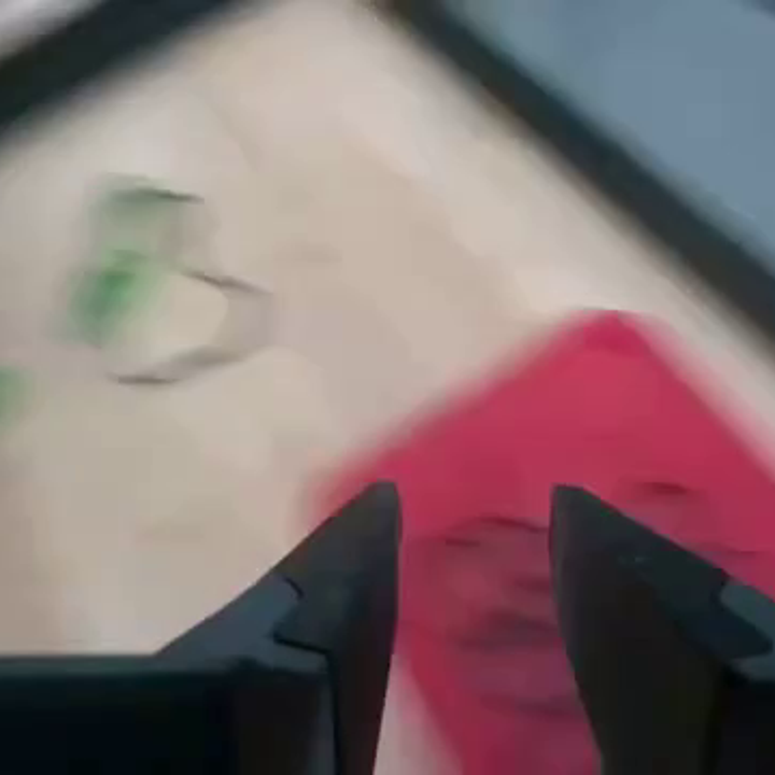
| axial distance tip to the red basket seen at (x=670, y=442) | 0.138 m |
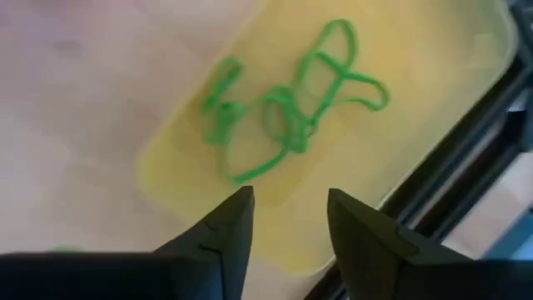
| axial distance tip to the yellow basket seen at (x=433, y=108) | 0.136 m |
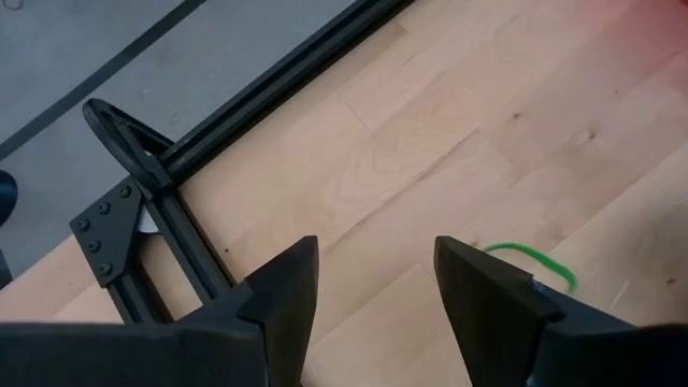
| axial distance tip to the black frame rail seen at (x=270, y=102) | 0.186 m |
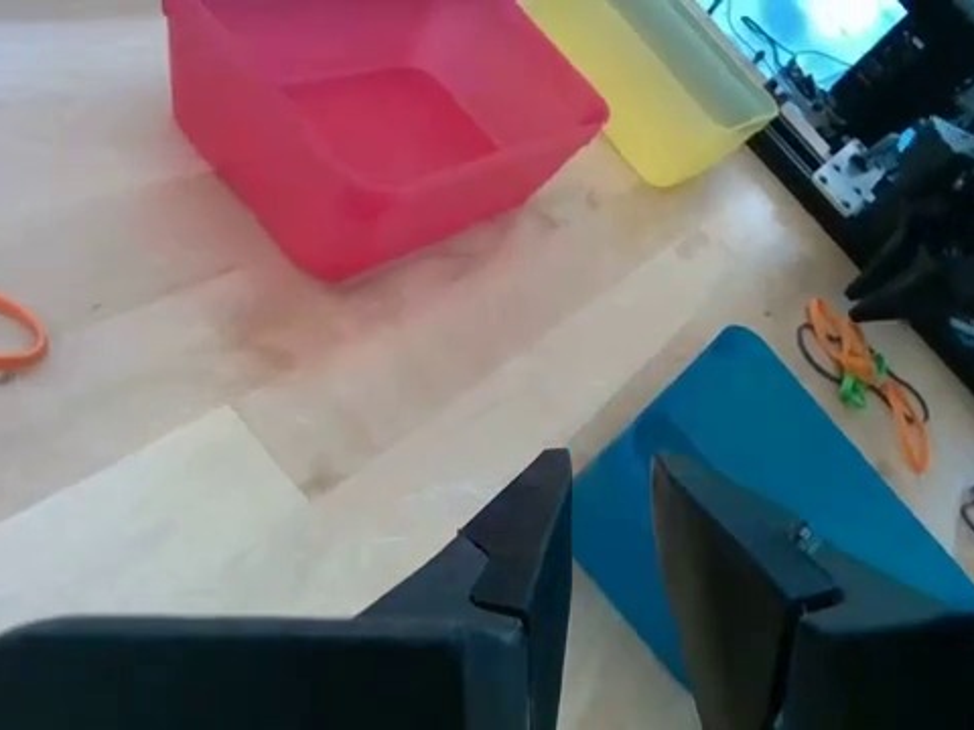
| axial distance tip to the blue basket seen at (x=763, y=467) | 0.207 m |
